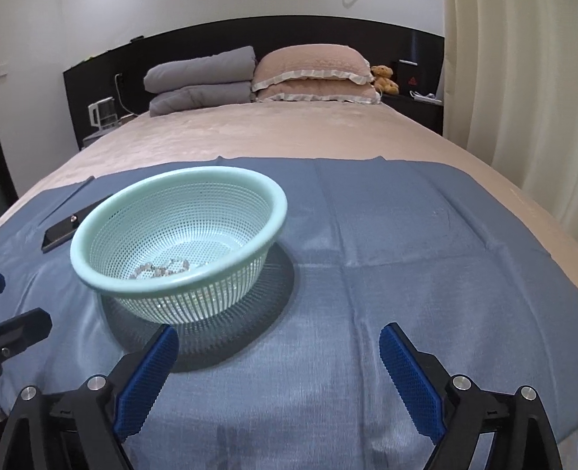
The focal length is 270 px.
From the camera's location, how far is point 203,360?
0.635 ft

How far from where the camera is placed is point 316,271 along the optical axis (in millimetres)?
278

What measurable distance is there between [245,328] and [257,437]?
0.10m

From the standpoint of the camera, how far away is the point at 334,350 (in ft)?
0.66

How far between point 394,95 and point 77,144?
2520 millimetres

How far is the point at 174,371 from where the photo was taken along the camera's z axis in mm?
184

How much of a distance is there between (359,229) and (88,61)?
2413mm

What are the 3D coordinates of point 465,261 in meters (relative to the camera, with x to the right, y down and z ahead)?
(0.207, 0.027, 0.270)

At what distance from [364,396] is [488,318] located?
0.15 m

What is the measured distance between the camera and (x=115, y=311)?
0.736 feet

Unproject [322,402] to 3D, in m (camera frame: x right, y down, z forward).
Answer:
(0.025, 0.119, 0.168)

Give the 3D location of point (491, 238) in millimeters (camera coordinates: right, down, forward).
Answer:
(278, -1, 298)

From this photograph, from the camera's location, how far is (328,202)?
38.4cm

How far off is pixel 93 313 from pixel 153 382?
208 mm

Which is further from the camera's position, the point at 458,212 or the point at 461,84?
the point at 461,84

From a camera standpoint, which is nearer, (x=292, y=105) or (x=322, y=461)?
(x=322, y=461)

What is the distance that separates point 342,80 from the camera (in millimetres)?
1280

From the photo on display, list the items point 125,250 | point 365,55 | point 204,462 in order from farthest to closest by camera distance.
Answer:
point 365,55, point 125,250, point 204,462

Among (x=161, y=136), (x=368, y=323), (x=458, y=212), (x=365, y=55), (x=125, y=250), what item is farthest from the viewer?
(x=365, y=55)

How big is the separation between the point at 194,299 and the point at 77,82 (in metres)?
2.48

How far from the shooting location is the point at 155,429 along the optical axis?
0.467 ft

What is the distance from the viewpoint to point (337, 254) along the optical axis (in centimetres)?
29.9
